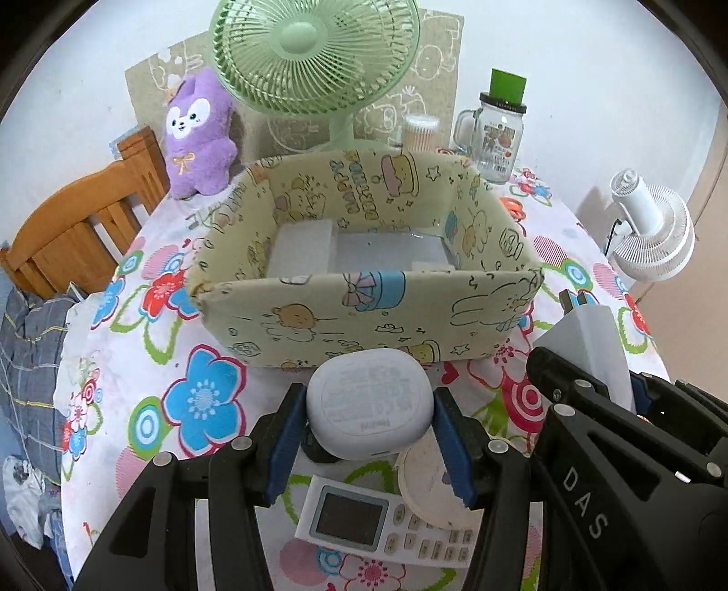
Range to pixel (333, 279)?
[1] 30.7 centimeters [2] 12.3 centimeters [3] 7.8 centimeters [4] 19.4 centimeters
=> 2
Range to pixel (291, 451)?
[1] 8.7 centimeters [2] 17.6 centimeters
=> 1
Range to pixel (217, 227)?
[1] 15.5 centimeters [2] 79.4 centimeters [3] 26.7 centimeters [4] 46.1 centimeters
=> 1
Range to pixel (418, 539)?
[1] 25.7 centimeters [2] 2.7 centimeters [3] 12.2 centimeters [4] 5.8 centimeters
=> 3
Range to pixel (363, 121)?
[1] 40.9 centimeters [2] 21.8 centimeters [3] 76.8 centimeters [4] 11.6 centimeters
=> 1
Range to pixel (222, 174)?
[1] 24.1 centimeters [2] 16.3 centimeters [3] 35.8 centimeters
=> 3
